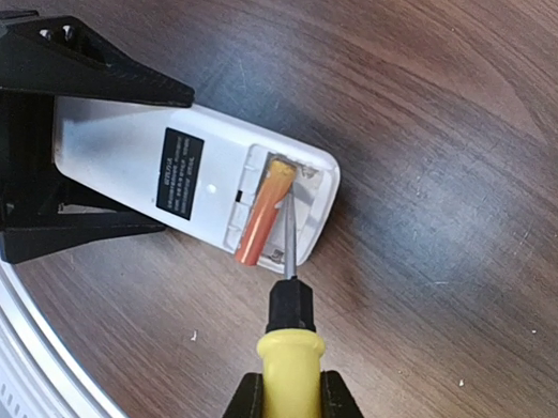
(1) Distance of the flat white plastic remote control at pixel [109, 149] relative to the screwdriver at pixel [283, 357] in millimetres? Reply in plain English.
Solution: The real-world distance between the screwdriver at pixel [283, 357] and the flat white plastic remote control at pixel [109, 149] is approximately 112 mm.
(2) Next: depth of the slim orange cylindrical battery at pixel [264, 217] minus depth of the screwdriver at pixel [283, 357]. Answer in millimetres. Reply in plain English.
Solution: Depth-wise, the slim orange cylindrical battery at pixel [264, 217] exceeds the screwdriver at pixel [283, 357] by 51 mm.
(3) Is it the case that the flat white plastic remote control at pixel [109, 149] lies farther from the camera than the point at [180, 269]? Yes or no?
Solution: no
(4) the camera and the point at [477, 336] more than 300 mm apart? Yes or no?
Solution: no
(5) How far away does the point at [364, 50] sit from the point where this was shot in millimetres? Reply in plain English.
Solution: The range from the camera to the point at [364, 50] is 162 mm.
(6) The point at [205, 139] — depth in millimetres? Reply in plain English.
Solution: From the viewpoint of this photo, the point at [205, 139] is 130 mm away.
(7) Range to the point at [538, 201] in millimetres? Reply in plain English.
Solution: The point at [538, 201] appears at a camera distance of 139 mm.
